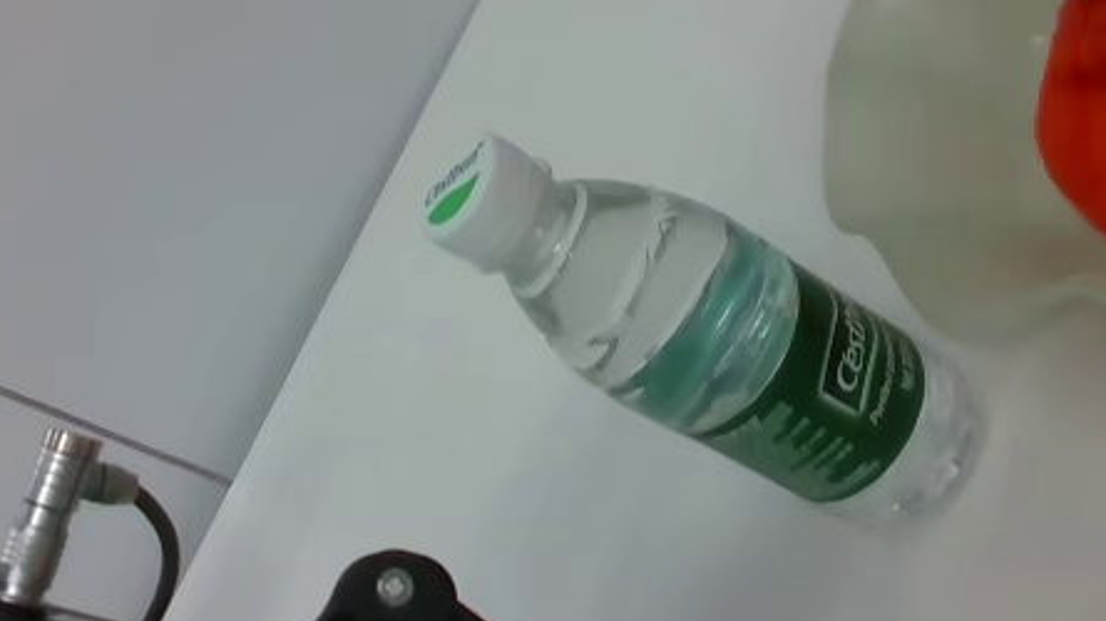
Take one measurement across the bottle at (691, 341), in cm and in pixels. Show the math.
Real size ≈ 5.7 cm
Endpoints: (648, 416), (755, 234)
Size in the image = √((755 - 648)² + (416 - 234)²) = 211 px
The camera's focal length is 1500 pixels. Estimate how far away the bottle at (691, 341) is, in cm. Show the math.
Distance = focal length · real size / size in the image = 1500 · 5.7 / 211 = 40.5 cm
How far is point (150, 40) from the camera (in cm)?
81.1
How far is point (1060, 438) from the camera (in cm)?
42.2
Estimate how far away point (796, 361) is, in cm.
40.3
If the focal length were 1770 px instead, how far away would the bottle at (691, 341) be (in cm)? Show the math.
Distance = focal length · real size / size in the image = 1770 · 5.7 / 211 = 47.8 cm
